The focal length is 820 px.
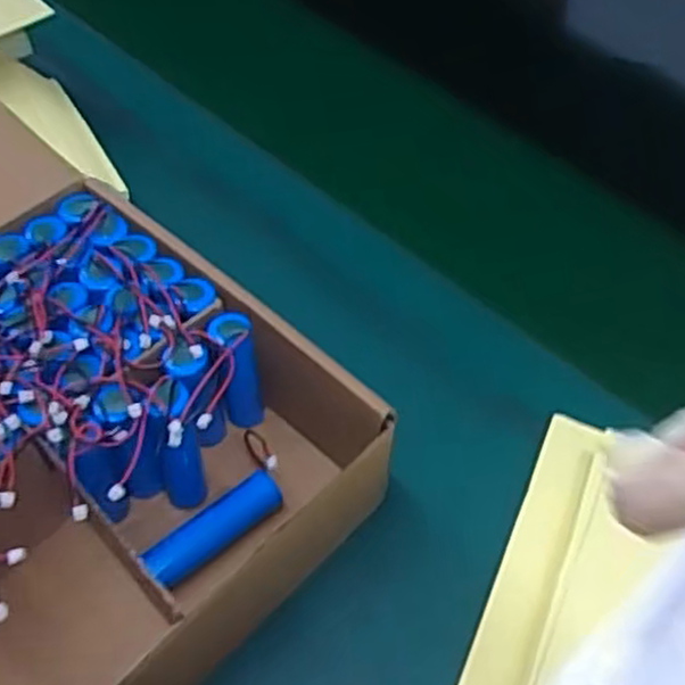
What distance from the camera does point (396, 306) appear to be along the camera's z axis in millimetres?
435

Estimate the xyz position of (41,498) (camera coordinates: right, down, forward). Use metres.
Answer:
(-0.125, 0.066, 0.351)

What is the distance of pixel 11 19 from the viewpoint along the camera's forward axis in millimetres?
449

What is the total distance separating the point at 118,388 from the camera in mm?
331

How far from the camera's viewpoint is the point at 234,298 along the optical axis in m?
0.354

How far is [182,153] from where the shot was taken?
1.696 feet

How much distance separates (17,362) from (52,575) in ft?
0.308

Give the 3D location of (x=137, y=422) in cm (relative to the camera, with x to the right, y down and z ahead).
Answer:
(-7.7, 3.1, 31.6)

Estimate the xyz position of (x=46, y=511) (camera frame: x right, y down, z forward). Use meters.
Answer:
(-0.124, 0.072, 0.354)

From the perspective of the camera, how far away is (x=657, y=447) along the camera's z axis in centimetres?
15.3

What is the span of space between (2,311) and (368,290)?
0.181 m

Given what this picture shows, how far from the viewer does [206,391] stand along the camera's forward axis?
0.327 m

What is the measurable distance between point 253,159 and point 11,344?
0.219 m

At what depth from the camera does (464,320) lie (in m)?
0.424

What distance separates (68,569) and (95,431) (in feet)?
0.272

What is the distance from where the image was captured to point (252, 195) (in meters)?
0.494

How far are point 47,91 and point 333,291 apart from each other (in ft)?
0.695

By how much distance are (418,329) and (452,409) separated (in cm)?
5.0
